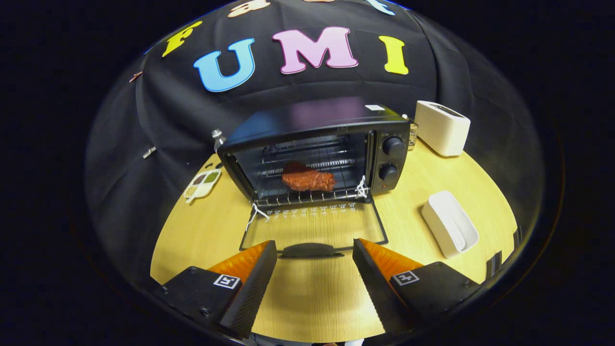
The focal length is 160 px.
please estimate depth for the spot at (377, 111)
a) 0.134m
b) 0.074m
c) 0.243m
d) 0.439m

c)

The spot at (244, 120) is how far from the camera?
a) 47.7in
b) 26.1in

b)

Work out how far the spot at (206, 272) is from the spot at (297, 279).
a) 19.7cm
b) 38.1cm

a)

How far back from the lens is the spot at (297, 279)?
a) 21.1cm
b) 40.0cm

a)

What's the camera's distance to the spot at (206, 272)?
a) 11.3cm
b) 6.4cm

b)

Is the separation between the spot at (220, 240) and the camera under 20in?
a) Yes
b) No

a)

